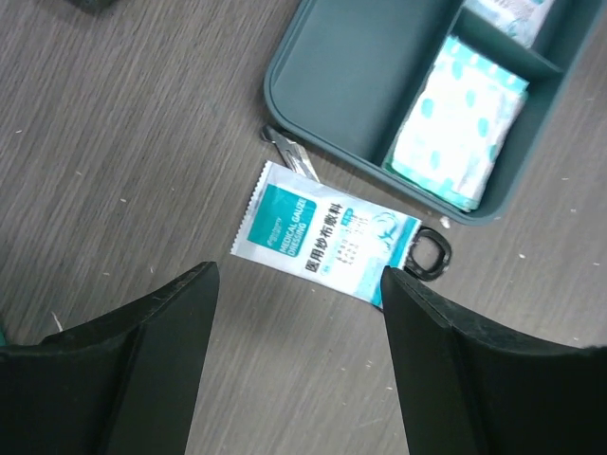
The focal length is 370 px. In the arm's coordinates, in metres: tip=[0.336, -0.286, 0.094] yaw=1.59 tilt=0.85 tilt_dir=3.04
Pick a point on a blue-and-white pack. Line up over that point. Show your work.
Blue-and-white pack: pixel (306, 229)
Going straight down, the gripper lands at: (282, 253)
Error right in the picture ≈ 0.014 m
Error up in the picture ≈ 0.014 m
Picture right, in the arm's axes = (cos(yaw), sin(yaw)) = (cos(1.59), sin(1.59)) = (-0.019, 1.000)
Picture up, in the arm's axes = (-sin(yaw), cos(yaw)) = (-1.000, -0.019)
Move = error right × picture right + error up × picture up = 0.014 × (-0.019, 1.000) + 0.014 × (-1.000, -0.019) = (-0.014, 0.014) m
Target = tip + move = (0.336, -0.286) + (-0.014, 0.014) = (0.322, -0.272) m
Length of the move = √((-0.014)² + 0.014²) = 0.01980 m
Already lined up (within 0.02 m)? 0.01980 < 0.02, so yes
